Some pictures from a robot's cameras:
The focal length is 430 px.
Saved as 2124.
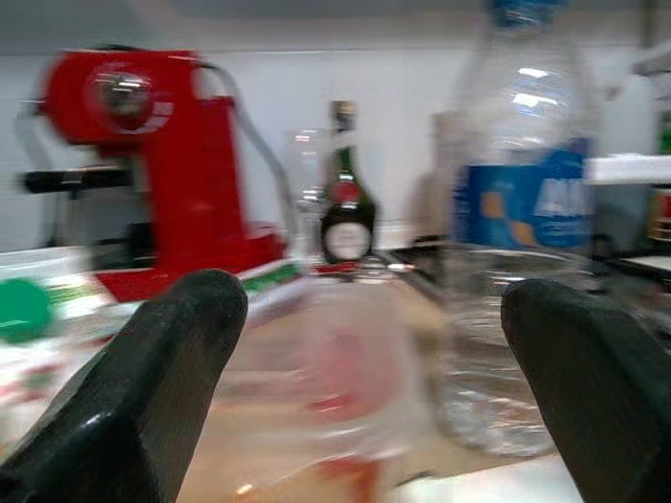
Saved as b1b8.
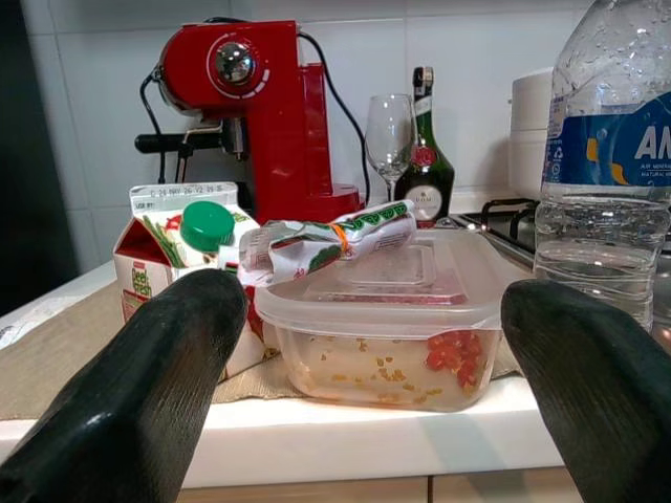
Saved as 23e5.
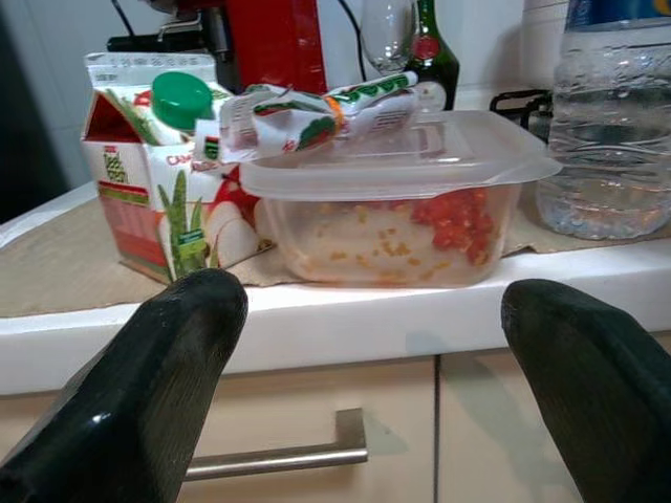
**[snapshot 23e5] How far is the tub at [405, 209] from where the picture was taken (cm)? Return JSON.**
{"result_cm": 17.1}

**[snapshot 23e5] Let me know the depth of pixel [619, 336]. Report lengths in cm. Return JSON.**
{"result_cm": 6.7}

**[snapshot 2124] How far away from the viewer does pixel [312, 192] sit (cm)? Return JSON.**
{"result_cm": 60.2}

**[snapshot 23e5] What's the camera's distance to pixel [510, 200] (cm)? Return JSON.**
{"result_cm": 17.1}

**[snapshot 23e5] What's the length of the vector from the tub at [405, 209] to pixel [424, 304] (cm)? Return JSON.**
{"result_cm": 5.1}

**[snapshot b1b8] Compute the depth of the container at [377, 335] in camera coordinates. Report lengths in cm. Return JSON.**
{"result_cm": 18.0}

